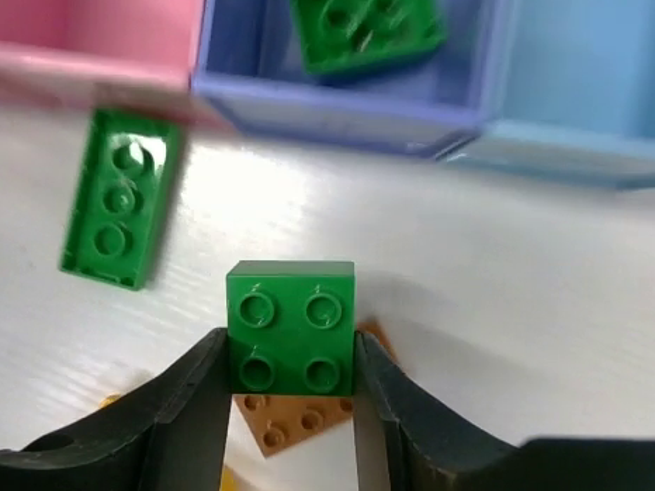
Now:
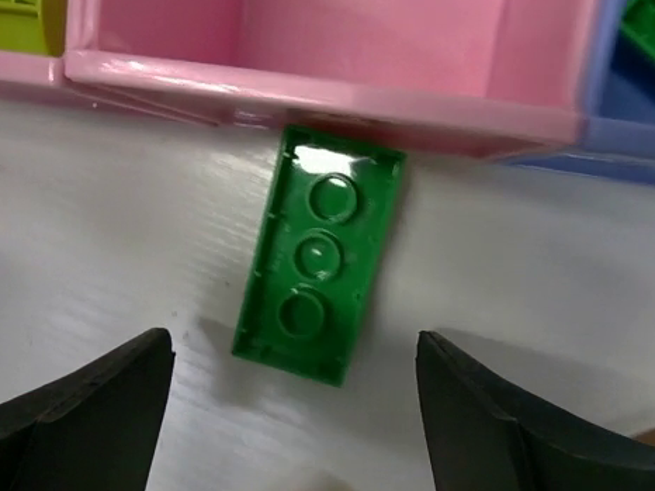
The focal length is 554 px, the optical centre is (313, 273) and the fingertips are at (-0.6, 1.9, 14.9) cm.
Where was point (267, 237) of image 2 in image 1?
[84, 185]
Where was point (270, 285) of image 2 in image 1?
[87, 220]
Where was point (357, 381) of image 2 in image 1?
[146, 285]
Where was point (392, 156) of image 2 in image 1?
[166, 131]
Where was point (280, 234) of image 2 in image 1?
[94, 183]
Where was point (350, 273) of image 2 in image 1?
[142, 211]
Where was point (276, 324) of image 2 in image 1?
[91, 248]
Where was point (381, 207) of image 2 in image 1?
[161, 165]
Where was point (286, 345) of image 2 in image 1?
[99, 263]
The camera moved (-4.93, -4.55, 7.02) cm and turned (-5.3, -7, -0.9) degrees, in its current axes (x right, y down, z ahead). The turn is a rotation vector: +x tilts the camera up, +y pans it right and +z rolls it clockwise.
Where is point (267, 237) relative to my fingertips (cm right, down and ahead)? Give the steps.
In image 1: (84, 185)
Lens distortion: small
With the camera's turn undone = (84, 185) rotated by (5.3, 7, 0.9) degrees = (158, 133)
Parallax in x = 158 - 267 = -109 px
Pixels from centre = 158 - 313 = -155 px
Depth = (focal length * move right - pixels from centre * move ahead) / parallax = (554 * (-4.93) - (-155) * 7.02) / (-109) = (-2731.22 - (-1088.1)) / (-109) = -1643.12 / (-109) = 15.1 cm
Right of the camera = (x - centre x) * depth / focal length = (267 - 313) * 15.1 / 554 = -1.3 cm
Down from the camera = (y - centre y) * depth / focal length = (237 - 273) * 15.1 / 554 = -1.0 cm
From the fingertips = (right, down, depth) - fingertips = (-1.3, -1.0, 15.1) - (-0.6, 1.9, 14.9) = (-0.7, -2.9, 0.2) cm
Between the fingers? no
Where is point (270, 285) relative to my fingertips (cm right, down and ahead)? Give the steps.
In image 1: (87, 220)
Lens distortion: small
With the camera's turn undone = (87, 220) rotated by (5.3, 7, 0.9) degrees = (161, 168)
Parallax in y = 168 - 285 = -117 px
Pixels from centre = 168 - 273 = -105 px
Depth = (focal length * move down - pixels from centre * move ahead) / parallax = (554 * (-4.55) - (-105) * 7.02) / (-117) = (-2520.7 - (-737.1)) / (-117) = -1783.6 / (-117) = 15.2 cm
Right of the camera = (x - centre x) * depth / focal length = (270 - 313) * 15.2 / 554 = -1.2 cm
Down from the camera = (y - centre y) * depth / focal length = (285 - 273) * 15.2 / 554 = 0.3 cm
From the fingertips = (right, down, depth) - fingertips = (-1.2, 0.3, 15.2) - (-0.6, 1.9, 14.9) = (-0.6, -1.6, 0.3) cm
Between the fingers? maybe
